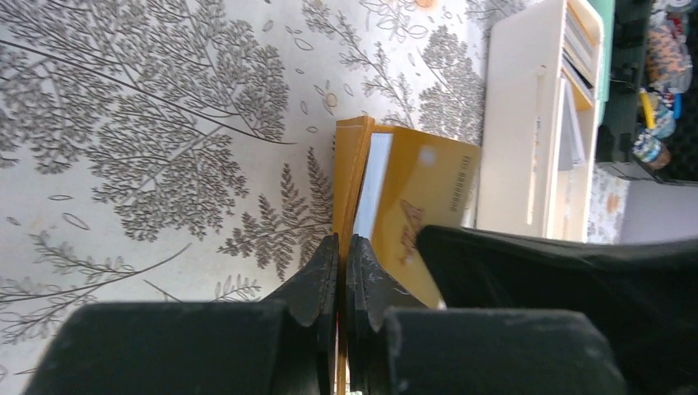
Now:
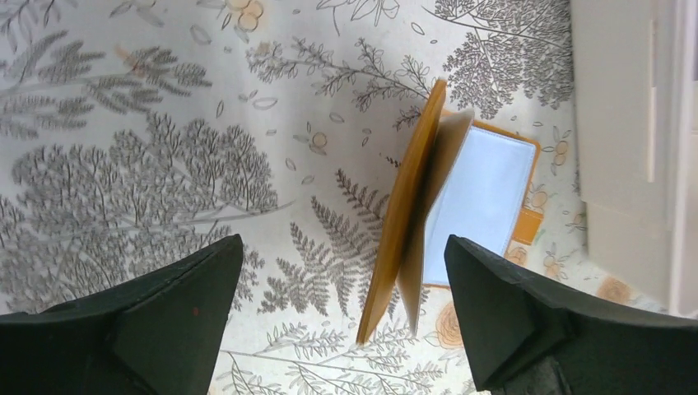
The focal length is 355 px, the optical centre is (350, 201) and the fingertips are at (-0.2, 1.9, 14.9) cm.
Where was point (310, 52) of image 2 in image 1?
[346, 29]
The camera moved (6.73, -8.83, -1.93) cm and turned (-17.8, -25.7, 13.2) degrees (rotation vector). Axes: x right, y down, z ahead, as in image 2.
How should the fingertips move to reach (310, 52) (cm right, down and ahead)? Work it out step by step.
Match in image 1: (346, 29)
Lens distortion: small
Corrected for the turn = (346, 29) rotated by (17.8, 25.7, -13.2) degrees = (465, -177)
Shift in y = -177 - 52 = -229 px
Pixels from centre = -177 - 201 = -378 px
Depth = (focal length * move down - pixels from centre * move ahead) / shift = (355 * (-8.83) - (-378) * (-1.93)) / (-229) = (-3134.65 - 729.54) / (-229) = -3864.19 / (-229) = 16.9 cm
Right of the camera = (x - centre x) * depth / focal length = (310 - 350) * 16.9 / 355 = -1.9 cm
Down from the camera = (y - centre y) * depth / focal length = (52 - 201) * 16.9 / 355 = -7.1 cm
From the fingertips = (right, down, depth) - fingertips = (-1.9, -7.1, 16.9) - (-0.2, 1.9, 14.9) = (-1.7, -9.0, 2.0) cm
If I closed now, would that point be between the fingertips? no
